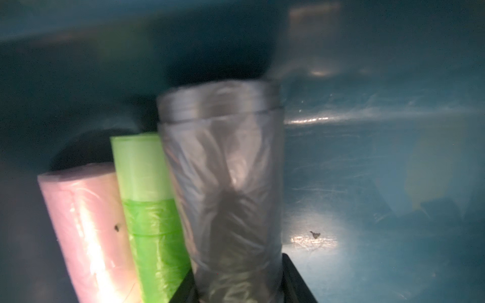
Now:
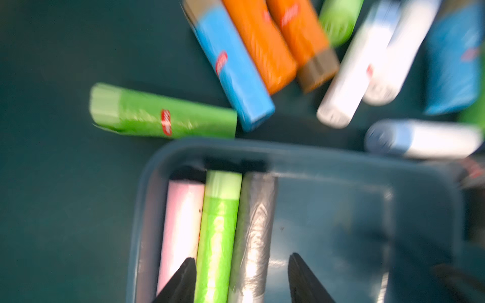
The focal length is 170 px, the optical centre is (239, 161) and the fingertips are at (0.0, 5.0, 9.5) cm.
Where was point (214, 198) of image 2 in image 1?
[133, 202]
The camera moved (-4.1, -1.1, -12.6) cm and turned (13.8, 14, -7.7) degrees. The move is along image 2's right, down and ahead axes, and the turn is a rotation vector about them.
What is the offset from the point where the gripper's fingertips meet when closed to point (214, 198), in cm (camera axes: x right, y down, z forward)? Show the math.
Same point in image 1: (133, 202)
Lens distortion: small
With the camera's turn undone = (133, 202) rotated by (-13.8, -14, 7.7) degrees = (38, 241)
Parallax in x = 38 - 214 = -176 px
Pixels from centre = 38 - 239 = -201 px
Depth = (focal length * move right - pixels from centre * move ahead) / parallax = (170 * (-4.1) - (-201) * (-12.6)) / (-176) = (-697 - 2532.6) / (-176) = -3229.6 / (-176) = 18.3 cm
Right of the camera ~ -2.7 cm
Down from the camera ~ 3.7 cm
Offset = (right, down, depth) - fingertips = (-2.7, 3.7, 18.3) - (0.0, 5.0, 9.5) = (-2.7, -1.3, 8.8) cm
Between the fingers? no
